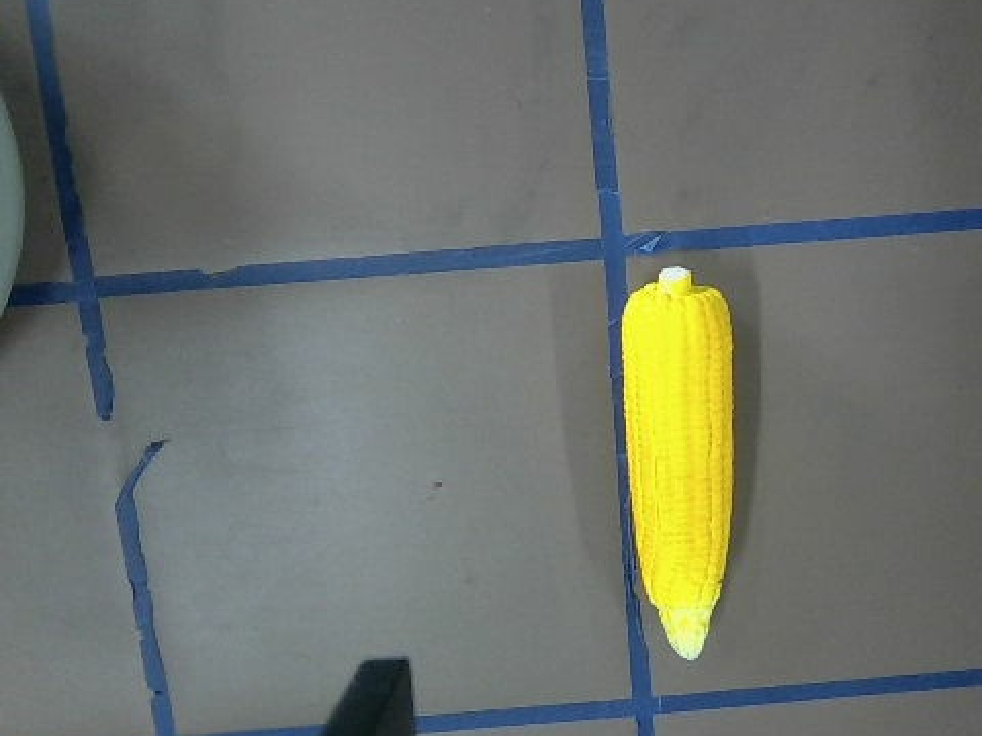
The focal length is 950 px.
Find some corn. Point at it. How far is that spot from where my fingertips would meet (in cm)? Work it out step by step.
Where the fingertips would meet: pixel (697, 676), depth ≈ 16.0 cm
Corn: pixel (674, 319), depth ≈ 40.3 cm
Ahead = object depth - fingertip depth = 40.3 - 16.0 = 24.3 cm
Right of the fingertips ≈ 0.9 cm
Down from the fingertips ≈ -6.4 cm
Straight-line distance = sqrt(ahead^2 + right^2 + down^2) = sqrt(24.3^2 + 0.9^2 + (-6.4)^2) = 25.1 cm
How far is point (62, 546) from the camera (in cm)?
46.3
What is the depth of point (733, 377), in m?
0.458
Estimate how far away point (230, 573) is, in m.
0.468
